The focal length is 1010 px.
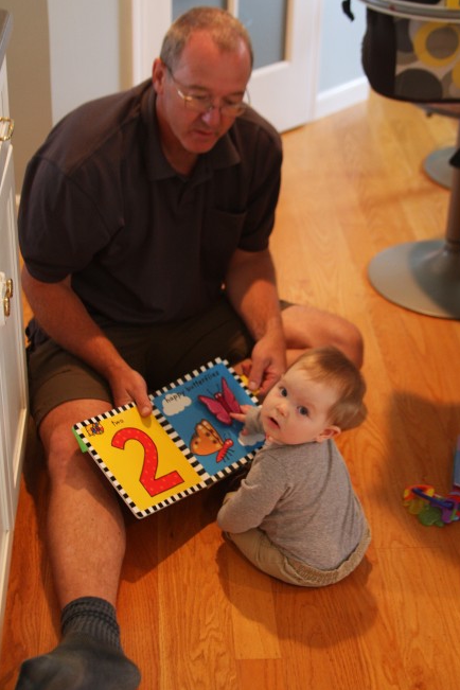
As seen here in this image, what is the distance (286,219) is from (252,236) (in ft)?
3.09

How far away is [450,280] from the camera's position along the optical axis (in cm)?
276

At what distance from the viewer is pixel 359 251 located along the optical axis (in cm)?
296

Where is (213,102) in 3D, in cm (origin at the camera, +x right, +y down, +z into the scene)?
(-3, -44, 182)

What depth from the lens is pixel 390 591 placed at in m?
1.86

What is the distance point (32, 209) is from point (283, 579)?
0.84 m

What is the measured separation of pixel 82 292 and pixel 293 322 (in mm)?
498

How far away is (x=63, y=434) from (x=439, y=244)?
1.45m

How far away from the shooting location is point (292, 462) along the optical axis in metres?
1.75

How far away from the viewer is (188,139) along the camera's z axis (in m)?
1.88

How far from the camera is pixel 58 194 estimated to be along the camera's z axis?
73.9 inches

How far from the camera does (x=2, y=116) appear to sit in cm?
171

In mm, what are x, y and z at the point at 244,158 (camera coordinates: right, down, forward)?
(29, -383, 2059)

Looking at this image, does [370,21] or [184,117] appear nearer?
[184,117]

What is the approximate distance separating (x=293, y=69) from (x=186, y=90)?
1864 millimetres

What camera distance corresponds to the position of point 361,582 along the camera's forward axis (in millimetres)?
1871

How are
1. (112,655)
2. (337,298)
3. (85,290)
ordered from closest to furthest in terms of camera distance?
(112,655), (85,290), (337,298)

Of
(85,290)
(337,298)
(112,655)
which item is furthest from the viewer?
(337,298)

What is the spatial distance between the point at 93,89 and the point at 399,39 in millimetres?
956

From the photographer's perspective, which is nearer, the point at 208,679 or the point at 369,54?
the point at 208,679

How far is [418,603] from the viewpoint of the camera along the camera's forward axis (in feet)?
6.02

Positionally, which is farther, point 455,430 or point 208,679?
point 455,430

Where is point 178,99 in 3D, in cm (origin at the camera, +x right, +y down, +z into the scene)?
(-9, -45, 184)
